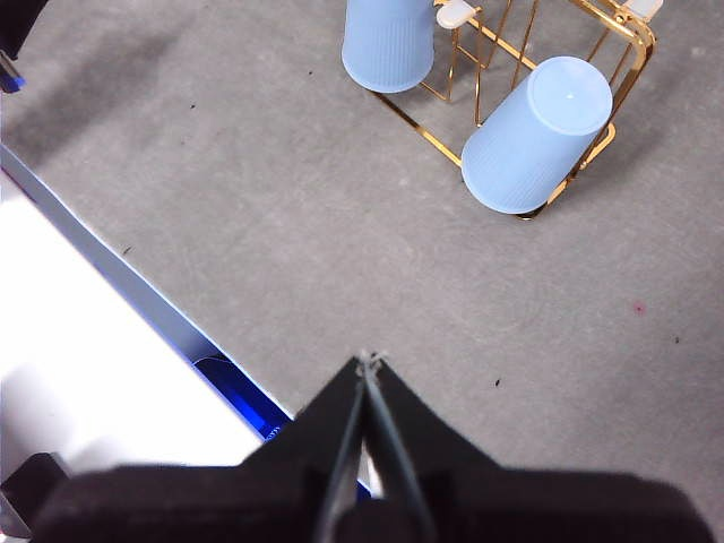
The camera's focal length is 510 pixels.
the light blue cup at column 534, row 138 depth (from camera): 33.0cm
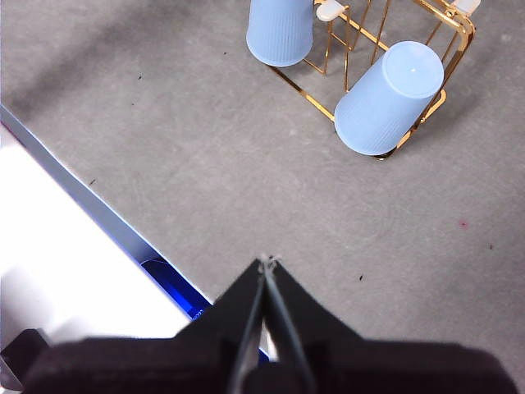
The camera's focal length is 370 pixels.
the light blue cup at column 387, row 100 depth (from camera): 33.0cm
